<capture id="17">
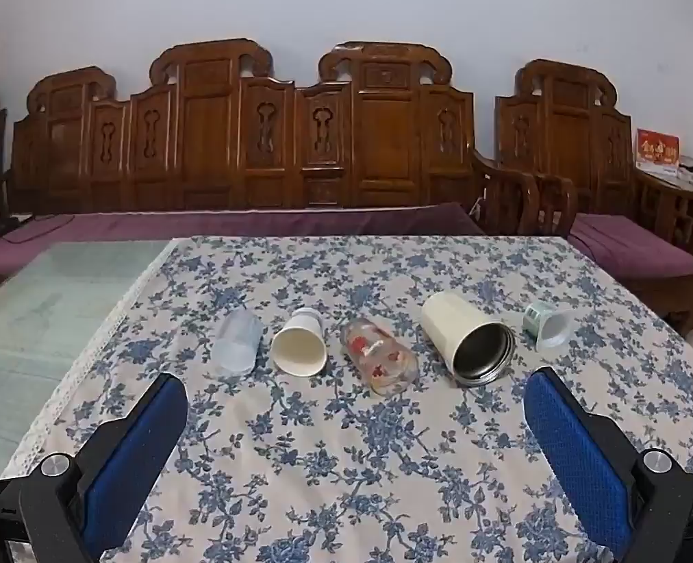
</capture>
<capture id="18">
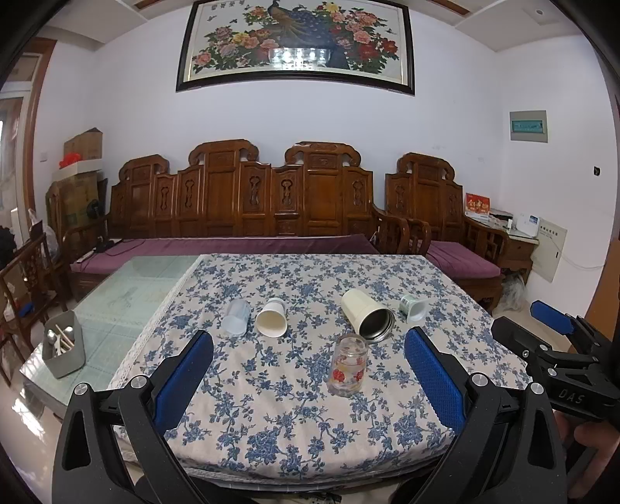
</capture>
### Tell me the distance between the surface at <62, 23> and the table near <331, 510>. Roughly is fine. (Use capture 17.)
approx. 2.1 metres

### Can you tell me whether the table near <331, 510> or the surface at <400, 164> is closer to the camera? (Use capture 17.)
the table near <331, 510>

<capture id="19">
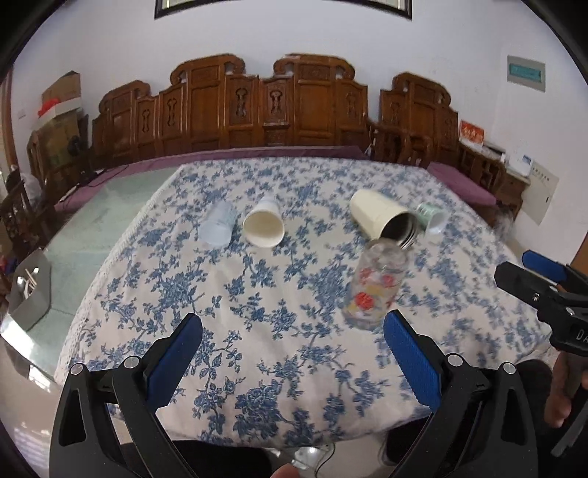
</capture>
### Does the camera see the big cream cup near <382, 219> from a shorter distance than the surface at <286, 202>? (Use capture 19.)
yes

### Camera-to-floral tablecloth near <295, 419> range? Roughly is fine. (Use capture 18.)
approx. 0.3 metres

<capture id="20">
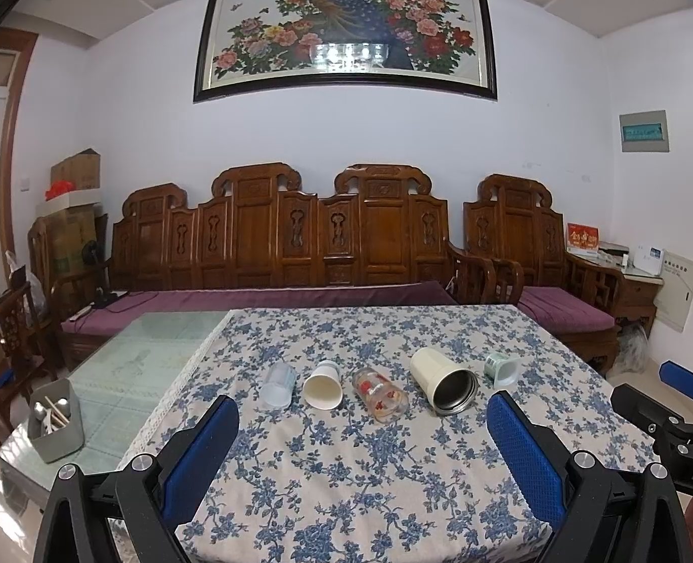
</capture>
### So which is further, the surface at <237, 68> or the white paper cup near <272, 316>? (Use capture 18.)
the surface at <237, 68>

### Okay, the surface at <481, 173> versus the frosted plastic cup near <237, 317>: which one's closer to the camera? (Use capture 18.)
the frosted plastic cup near <237, 317>

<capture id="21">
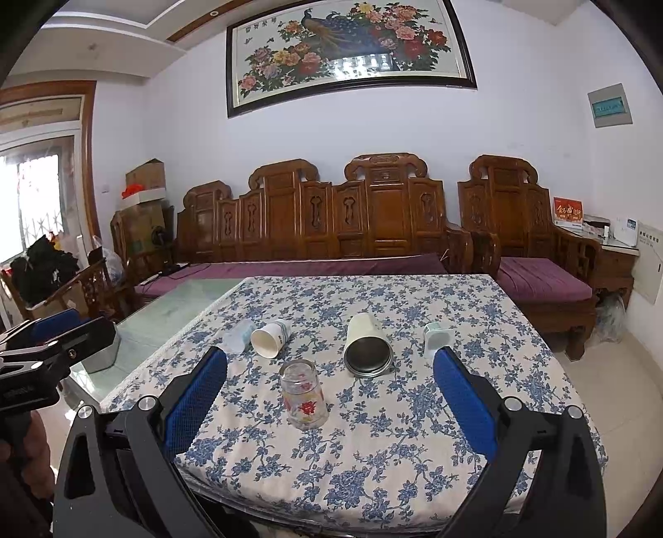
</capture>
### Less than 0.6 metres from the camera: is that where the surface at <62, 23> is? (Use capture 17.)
no

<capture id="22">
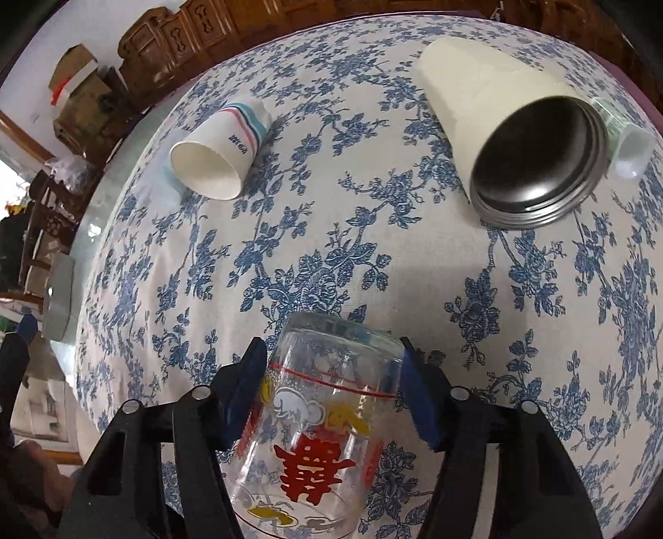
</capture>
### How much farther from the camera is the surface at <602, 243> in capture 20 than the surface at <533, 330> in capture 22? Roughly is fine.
1.5 metres

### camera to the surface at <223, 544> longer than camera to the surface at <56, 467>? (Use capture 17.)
yes

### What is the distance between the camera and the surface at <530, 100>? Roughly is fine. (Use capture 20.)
approx. 1.5 metres

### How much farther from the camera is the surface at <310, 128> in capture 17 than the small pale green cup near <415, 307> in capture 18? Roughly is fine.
1.0 metres

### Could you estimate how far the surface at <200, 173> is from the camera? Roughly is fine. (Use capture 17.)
approx. 1.5 metres

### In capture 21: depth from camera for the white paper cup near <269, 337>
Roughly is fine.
approx. 0.5 metres

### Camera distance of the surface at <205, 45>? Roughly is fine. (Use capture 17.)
approx. 1.4 metres

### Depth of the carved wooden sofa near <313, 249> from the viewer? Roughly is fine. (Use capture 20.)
approx. 1.6 metres

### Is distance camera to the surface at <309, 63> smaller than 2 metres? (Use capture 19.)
yes

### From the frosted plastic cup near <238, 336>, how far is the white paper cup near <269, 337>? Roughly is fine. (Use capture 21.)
approx. 0.1 metres

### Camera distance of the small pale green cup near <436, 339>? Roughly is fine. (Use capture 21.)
approx. 0.5 metres

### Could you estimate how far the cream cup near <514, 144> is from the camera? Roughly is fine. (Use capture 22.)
approx. 0.1 metres

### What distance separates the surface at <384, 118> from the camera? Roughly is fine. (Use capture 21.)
approx. 1.4 metres

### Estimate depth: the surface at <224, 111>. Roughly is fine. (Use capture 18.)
approx. 1.4 metres

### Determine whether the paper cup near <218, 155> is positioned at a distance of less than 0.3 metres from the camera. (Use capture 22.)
yes

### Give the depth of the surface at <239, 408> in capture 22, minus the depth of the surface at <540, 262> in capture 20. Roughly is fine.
-1.5 metres

